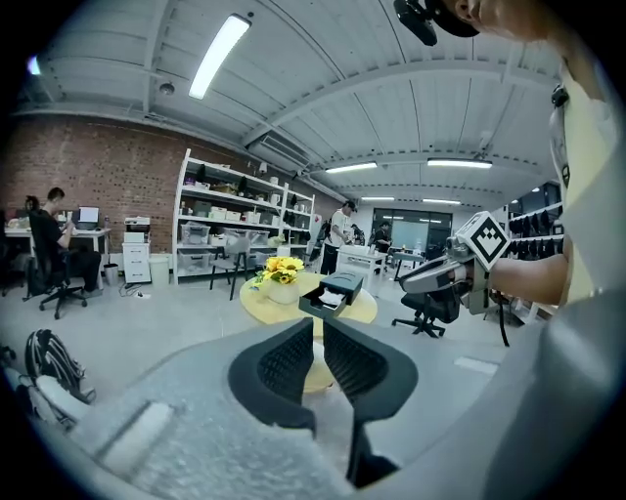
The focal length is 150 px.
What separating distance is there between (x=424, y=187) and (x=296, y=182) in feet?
13.116

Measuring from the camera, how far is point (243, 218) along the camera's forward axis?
8.542 ft

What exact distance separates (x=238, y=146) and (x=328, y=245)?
273.3cm

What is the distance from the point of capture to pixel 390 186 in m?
4.479

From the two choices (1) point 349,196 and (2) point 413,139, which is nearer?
(2) point 413,139

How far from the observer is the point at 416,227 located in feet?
15.758

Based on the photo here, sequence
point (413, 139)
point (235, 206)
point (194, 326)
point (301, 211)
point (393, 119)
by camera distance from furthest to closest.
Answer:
point (301, 211)
point (235, 206)
point (413, 139)
point (393, 119)
point (194, 326)

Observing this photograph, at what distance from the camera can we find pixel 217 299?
1.669 metres

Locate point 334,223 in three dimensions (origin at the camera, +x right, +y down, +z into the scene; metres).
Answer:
(0.307, -0.388, 2.347)

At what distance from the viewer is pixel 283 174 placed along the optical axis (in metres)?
3.654

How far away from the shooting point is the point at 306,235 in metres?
3.863

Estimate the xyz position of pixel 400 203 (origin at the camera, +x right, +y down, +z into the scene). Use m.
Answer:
(3.119, -1.594, 4.850)

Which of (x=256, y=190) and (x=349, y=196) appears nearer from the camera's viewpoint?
(x=256, y=190)

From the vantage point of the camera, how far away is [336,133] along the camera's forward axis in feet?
7.836

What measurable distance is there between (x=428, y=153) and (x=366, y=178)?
7.245 ft

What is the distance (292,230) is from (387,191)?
3.480 metres

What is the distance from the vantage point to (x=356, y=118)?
6.266 ft
